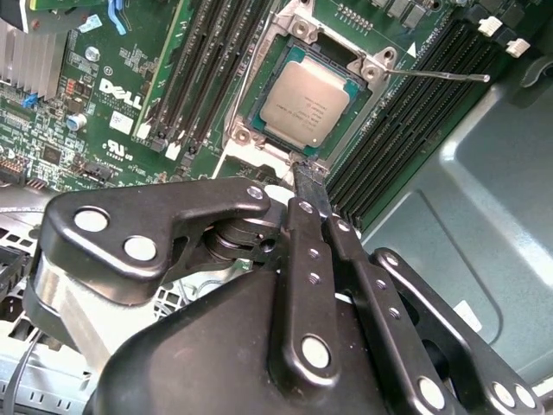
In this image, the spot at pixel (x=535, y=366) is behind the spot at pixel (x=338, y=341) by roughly 5.3 cm.
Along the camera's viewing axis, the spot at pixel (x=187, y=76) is 19.6 cm out.
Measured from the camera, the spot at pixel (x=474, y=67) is 19.4 cm away.
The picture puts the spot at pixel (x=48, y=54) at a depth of 18.6 cm.
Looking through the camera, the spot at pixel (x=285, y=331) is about 6.4 cm away.
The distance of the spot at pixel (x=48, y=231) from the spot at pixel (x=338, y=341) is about 6.1 cm.
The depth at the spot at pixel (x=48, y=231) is 6.6 cm.
